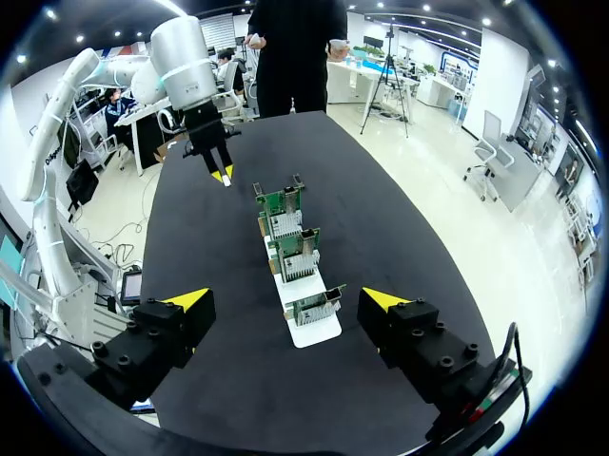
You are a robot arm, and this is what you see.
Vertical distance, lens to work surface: 34 centimetres.
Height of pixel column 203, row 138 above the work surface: 18 centimetres.
